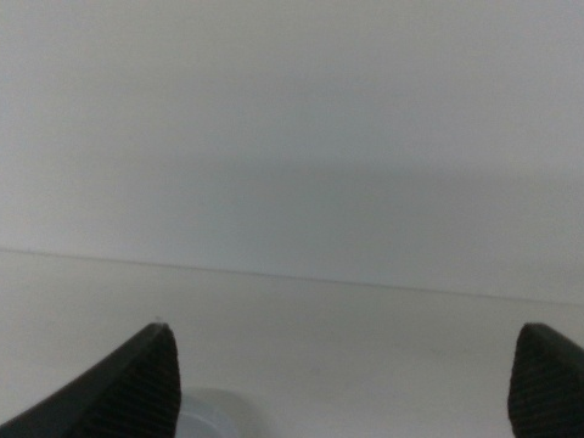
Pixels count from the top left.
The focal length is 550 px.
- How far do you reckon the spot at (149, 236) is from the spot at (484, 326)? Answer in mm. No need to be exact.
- I'd say 432 millimetres.
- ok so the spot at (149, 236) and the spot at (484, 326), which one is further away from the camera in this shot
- I think the spot at (149, 236).
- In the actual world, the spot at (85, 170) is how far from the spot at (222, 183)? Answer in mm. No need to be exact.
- I'd say 176 millimetres.
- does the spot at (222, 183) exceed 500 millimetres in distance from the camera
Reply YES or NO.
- YES
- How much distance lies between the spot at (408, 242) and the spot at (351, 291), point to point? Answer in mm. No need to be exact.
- 94 millimetres or so.
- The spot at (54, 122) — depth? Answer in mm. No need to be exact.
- It's about 660 millimetres away.
